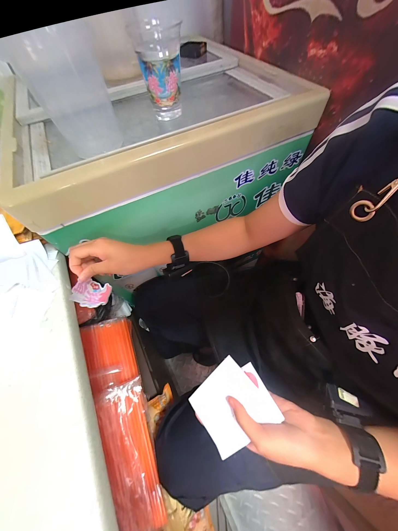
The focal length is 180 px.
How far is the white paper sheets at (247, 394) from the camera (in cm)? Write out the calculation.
Edges: (208, 376), (249, 442)
True span: about 11.7 cm
Span in pixels = sqrt((249 - 208)^2 + (442 - 376)^2) = 78 px
Distance = focal length * true span / span in pixels = 180 * 11.7 / 78 = 27.0 cm
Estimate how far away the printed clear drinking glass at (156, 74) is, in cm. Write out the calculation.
Edges: (158, 18), (157, 119)
True span: about 18.3 cm
Span in pixels = sqrt((158 - 157)^2 + (119 - 18)^2) = 101 px
Distance = focal length * true span / span in pixels = 180 * 18.3 / 101 = 32.6 cm
